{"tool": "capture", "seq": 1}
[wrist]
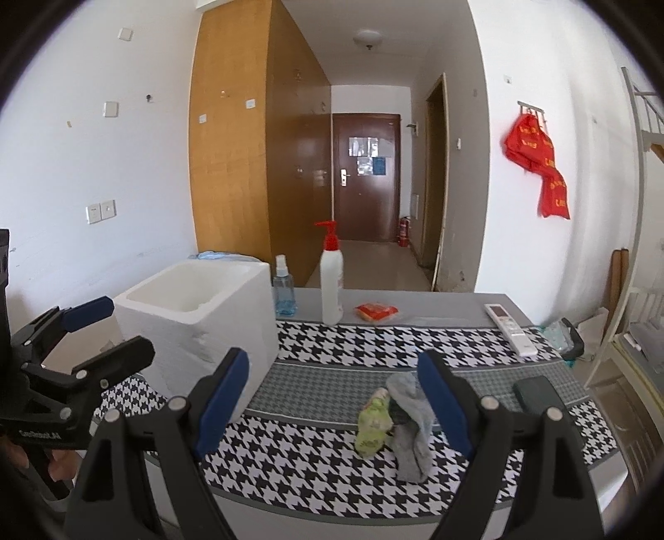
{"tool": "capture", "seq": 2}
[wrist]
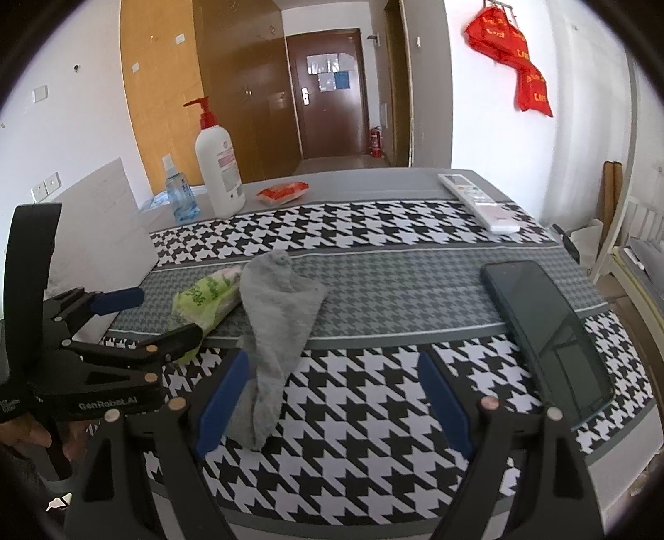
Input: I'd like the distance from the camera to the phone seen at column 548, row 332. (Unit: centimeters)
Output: 13.8
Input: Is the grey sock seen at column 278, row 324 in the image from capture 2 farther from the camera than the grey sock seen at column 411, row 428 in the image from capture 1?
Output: nope
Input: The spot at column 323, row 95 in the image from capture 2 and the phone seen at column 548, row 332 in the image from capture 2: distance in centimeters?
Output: 380.9
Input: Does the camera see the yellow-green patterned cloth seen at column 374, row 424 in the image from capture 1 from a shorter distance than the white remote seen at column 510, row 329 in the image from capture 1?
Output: yep
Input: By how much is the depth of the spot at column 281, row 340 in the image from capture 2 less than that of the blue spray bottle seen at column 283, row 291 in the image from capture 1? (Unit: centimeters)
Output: 35.8
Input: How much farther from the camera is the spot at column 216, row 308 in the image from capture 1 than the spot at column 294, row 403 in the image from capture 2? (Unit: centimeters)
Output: 9.6
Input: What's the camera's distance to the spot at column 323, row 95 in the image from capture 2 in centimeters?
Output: 285.1
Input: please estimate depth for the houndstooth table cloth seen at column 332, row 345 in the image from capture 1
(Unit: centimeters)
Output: 43.8
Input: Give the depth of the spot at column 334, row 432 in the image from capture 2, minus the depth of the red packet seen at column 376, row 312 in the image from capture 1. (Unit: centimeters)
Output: -36.5
